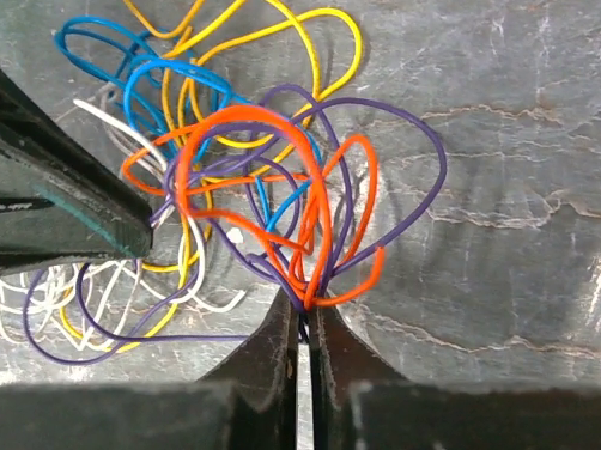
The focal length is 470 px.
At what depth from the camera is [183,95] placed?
7.13 inches

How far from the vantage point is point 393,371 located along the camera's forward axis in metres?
0.08

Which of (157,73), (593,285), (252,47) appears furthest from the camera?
(157,73)

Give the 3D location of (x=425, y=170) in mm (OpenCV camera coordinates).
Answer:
(39, -17, 146)

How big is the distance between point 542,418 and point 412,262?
11.9 cm

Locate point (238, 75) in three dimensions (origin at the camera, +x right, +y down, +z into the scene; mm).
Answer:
(-23, -55, 176)

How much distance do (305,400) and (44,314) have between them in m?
0.20

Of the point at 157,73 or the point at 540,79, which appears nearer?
the point at 540,79

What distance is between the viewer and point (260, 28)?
0.17m

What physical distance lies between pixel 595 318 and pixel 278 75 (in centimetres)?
12.7

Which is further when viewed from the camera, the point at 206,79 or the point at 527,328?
the point at 206,79

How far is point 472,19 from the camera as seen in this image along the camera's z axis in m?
0.14

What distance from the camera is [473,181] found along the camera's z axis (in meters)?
0.14

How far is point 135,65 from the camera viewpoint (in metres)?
0.20

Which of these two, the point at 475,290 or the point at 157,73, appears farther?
the point at 157,73

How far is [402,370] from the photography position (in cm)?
15.2

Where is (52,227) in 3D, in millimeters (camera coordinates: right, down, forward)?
(-81, 1, 154)

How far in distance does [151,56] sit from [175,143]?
0.04 metres

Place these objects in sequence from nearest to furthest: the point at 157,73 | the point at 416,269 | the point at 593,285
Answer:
the point at 593,285
the point at 416,269
the point at 157,73

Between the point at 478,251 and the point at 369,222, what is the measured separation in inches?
1.40

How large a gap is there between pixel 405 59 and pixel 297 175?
0.05 m

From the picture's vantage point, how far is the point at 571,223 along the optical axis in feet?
0.42

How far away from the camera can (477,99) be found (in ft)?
0.45
